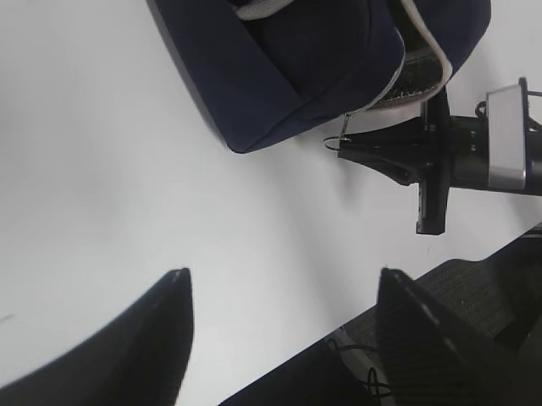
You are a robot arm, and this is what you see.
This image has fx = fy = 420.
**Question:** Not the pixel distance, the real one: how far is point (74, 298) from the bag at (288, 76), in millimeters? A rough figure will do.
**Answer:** 254 mm.

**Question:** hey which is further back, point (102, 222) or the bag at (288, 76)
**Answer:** Point (102, 222).

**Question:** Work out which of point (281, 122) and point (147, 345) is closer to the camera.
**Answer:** Point (147, 345).

